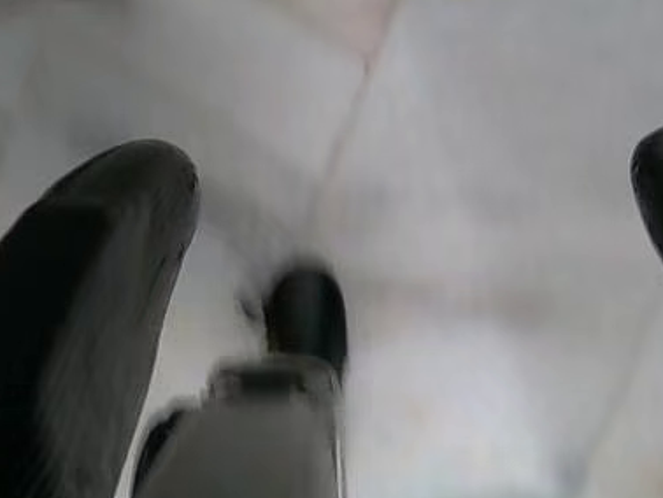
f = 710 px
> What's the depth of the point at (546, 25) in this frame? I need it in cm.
61.5 centimetres
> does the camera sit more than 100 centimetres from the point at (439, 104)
no
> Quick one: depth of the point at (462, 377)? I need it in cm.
65.2 centimetres
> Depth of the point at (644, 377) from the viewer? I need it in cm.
65.0 centimetres
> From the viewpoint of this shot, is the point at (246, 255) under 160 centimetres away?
yes
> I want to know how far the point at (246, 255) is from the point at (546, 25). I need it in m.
0.340 metres
